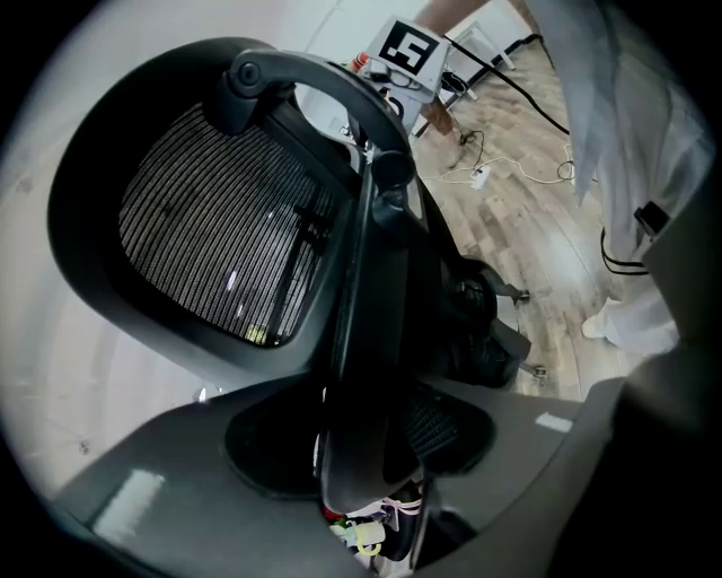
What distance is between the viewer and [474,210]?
1.113 metres

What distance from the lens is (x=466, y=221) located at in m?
1.157

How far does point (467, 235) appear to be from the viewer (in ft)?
3.698

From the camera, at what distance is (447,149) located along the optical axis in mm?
1530

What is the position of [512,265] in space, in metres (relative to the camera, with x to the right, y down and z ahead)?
(0.895, -0.134, 0.802)

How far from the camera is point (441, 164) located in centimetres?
156.4

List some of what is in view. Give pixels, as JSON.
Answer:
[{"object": "mesh", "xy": [209, 243]}]

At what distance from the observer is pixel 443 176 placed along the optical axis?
1492mm

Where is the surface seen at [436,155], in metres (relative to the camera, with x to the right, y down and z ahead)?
(0.937, -1.662, 1.694)

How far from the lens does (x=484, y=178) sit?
3.437ft

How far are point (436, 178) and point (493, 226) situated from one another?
1010 millimetres

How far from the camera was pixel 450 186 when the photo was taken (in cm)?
137.7
